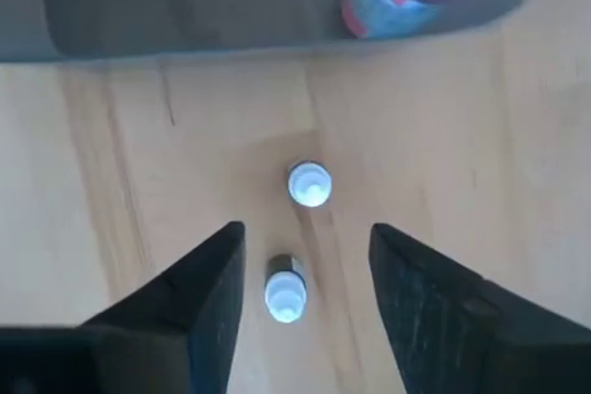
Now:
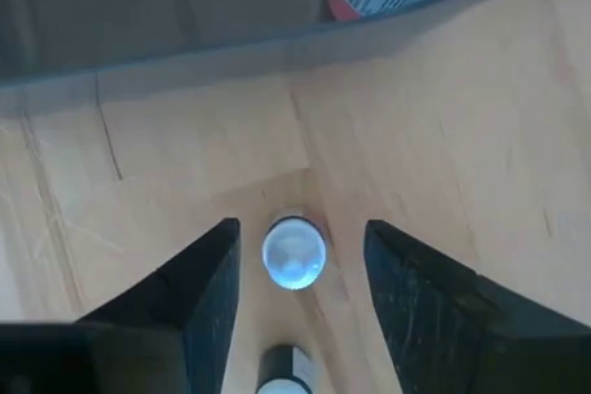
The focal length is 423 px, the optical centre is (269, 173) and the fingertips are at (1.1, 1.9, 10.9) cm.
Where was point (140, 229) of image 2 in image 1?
[186, 164]
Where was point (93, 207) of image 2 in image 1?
[152, 144]
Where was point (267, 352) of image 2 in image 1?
[271, 259]
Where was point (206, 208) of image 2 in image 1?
[237, 153]
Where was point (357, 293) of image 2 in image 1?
[341, 226]
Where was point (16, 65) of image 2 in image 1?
[94, 45]
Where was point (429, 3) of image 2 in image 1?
[411, 35]
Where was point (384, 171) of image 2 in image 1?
[368, 137]
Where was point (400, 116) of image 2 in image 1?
[382, 100]
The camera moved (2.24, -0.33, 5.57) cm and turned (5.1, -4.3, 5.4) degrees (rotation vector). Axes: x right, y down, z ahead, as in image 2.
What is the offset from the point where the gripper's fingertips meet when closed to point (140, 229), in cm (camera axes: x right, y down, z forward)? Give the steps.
In image 1: (186, 164)
Lens distortion: small
Corrected for the turn = (186, 164) rotated by (-5.1, 4.3, -5.4) degrees = (220, 208)
Shift in x = 220 − 140 = 80 px
Pixels from centre = 220 − 269 = -49 px
Depth = (focal length × move right − pixels from centre × move ahead) ÷ shift = (423 × 2.24 − (-49) × 5.57) ÷ 80 = (947.52 − (-272.93)) ÷ 80 = 1220.45 ÷ 80 = 15.3 cm
Right of the camera = (x − centre x) × depth ÷ focal length = (140 − 269) × 15.3 ÷ 423 = -4.7 cm
Down from the camera = (y − centre y) × depth ÷ focal length = (229 − 173) × 15.3 ÷ 423 = 2.0 cm
Offset = (right, down, depth) − fingertips = (-4.7, 2.0, 15.3) − (1.1, 1.9, 10.9) = (-5.8, 0.1, 4.4) cm
Would the fingertips close on that exact spot? no
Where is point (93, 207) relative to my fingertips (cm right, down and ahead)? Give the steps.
In image 1: (152, 144)
Lens distortion: small
Corrected for the turn = (152, 144) rotated by (-5.1, 4.3, -5.4) degrees = (185, 191)
Shift in x = 185 − 93 = 92 px
Pixels from centre = 185 − 269 = -84 px
Depth = (focal length × move right − pixels from centre × move ahead) ÷ shift = (423 × 2.24 − (-84) × 5.57) ÷ 92 = (947.52 − (-467.88)) ÷ 92 = 1415.4 ÷ 92 = 15.4 cm
Right of the camera = (x − centre x) × depth ÷ focal length = (93 − 269) × 15.4 ÷ 423 = -6.4 cm
Down from the camera = (y − centre y) × depth ÷ focal length = (207 − 173) × 15.4 ÷ 423 = 1.2 cm
Offset = (right, down, depth) − fingertips = (-6.4, 1.2, 15.4) − (1.1, 1.9, 10.9) = (-7.5, -0.7, 4.5) cm
Would the fingertips close on that exact spot? no
